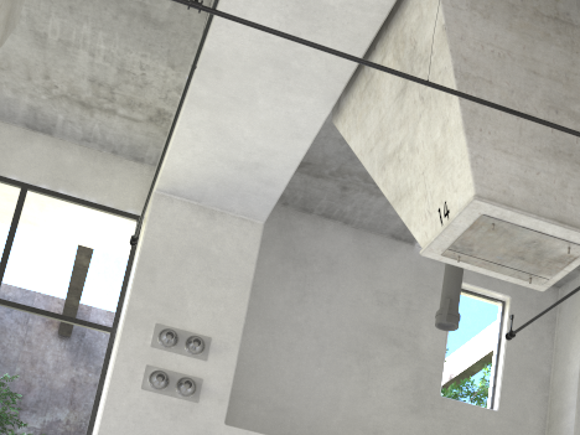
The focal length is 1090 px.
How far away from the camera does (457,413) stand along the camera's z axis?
1440 centimetres

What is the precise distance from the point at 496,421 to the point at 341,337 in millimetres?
2433

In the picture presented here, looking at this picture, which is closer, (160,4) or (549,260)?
(549,260)

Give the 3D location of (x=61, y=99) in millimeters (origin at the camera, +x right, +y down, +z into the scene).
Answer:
(-2738, -1372, 13701)

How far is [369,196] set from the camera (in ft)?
47.2

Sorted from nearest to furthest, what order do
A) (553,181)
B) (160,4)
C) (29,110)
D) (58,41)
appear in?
(553,181), (160,4), (58,41), (29,110)

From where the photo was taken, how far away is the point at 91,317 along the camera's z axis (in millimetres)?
34027

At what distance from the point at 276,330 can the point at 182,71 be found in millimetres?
3545

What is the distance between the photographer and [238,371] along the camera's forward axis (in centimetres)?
1381

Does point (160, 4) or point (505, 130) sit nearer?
point (505, 130)

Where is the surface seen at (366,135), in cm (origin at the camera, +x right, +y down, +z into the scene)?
(75, -78, 1084)

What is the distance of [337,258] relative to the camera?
48.8 feet

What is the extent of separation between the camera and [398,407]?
14204 mm

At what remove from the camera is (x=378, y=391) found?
1422 centimetres

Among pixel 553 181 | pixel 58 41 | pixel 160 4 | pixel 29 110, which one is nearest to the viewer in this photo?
pixel 553 181

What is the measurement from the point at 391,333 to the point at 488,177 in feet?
20.5

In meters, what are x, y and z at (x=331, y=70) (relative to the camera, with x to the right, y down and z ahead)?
(0.41, -1.39, 10.91)

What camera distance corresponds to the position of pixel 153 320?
13.0m

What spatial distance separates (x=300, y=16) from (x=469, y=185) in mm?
2584

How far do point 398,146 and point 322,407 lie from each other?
4.95m

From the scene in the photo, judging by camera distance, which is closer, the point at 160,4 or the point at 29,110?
the point at 160,4

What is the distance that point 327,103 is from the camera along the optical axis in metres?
11.4

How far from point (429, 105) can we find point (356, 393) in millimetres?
5694
